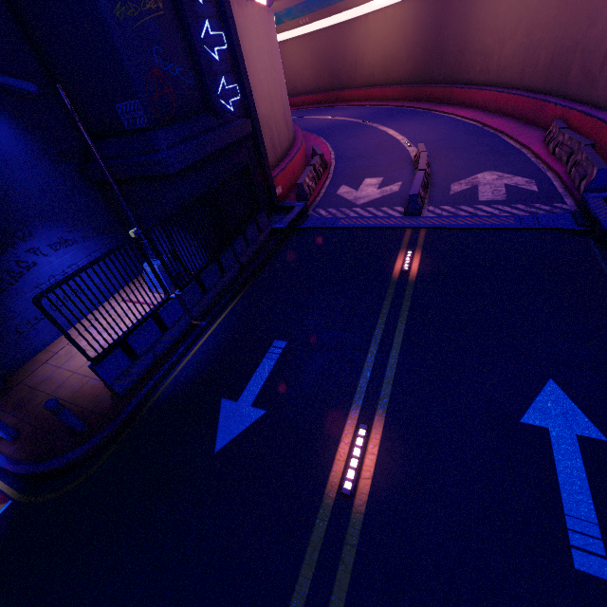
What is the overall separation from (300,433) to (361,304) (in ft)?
12.6

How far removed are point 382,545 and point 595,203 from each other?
36.5 feet

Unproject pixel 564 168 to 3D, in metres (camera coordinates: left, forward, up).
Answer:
(-10.40, 12.08, 5.38)

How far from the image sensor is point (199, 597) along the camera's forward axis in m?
4.17

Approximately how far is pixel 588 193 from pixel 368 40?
112 feet

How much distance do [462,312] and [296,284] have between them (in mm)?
4716

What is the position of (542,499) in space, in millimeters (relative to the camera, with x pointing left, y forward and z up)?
(-3380, 4301, -2775)

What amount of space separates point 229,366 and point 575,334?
24.8 feet

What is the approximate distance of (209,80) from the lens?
957 cm

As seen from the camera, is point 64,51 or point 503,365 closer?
point 503,365

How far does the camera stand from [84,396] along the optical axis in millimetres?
7246

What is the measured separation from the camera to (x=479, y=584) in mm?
3771

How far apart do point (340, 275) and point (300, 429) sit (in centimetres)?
508

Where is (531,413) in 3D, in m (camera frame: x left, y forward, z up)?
(-3.93, 5.23, -1.89)

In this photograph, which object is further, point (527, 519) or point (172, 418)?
point (172, 418)

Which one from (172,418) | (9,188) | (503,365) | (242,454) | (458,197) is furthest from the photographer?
(458,197)

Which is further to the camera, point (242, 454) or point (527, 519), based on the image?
point (242, 454)

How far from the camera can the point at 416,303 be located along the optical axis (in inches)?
309

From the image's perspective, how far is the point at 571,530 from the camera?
3994 mm

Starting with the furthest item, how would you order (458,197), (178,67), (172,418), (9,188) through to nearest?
(458,197)
(178,67)
(9,188)
(172,418)

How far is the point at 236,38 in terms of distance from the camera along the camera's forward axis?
10.5m

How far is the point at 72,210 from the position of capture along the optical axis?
9.37m

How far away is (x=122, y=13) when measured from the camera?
7.26 meters
